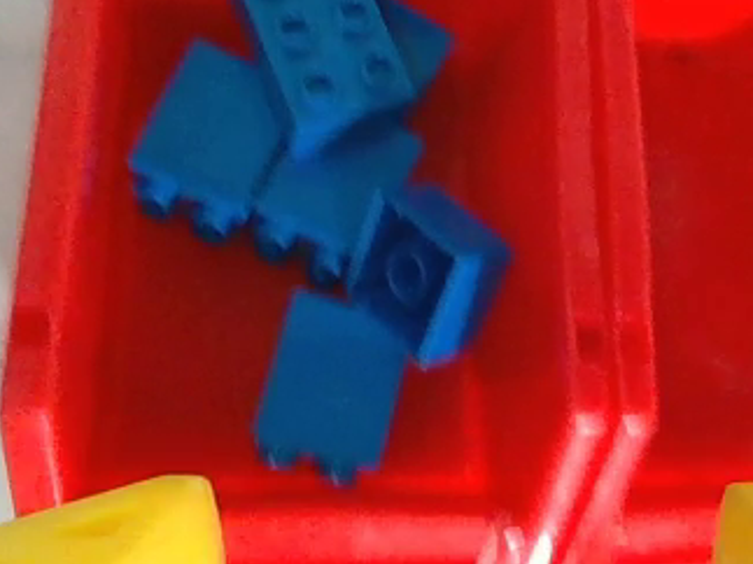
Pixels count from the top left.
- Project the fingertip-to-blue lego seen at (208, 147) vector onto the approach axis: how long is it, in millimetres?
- 145 mm.
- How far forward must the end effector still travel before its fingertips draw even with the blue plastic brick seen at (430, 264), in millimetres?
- 119 mm.
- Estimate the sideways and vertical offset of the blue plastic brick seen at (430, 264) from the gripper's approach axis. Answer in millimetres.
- Left by 10 mm / down by 39 mm.
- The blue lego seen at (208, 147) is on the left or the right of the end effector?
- Left.
